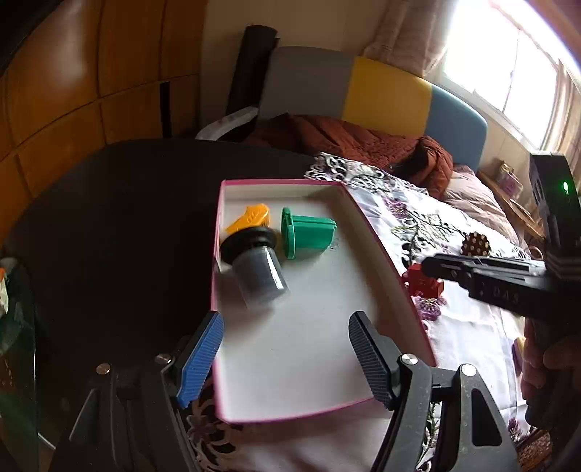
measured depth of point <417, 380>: 0.06 metres
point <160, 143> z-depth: 0.49 metres
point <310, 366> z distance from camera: 0.18 metres
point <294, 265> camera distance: 0.25 metres
